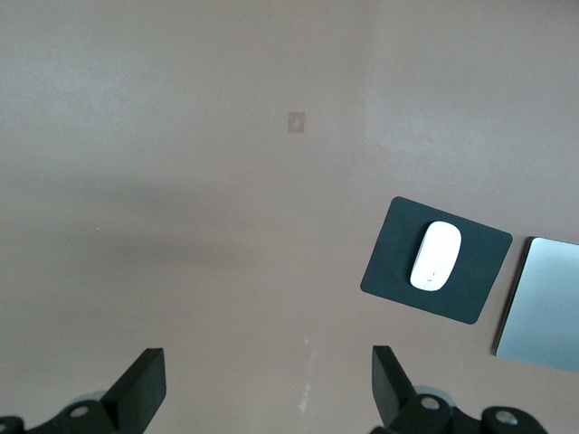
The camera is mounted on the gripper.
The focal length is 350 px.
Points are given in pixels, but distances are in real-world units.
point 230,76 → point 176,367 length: 47 centimetres
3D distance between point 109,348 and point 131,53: 47 centimetres
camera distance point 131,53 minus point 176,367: -9 centimetres
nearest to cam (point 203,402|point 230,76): point 230,76
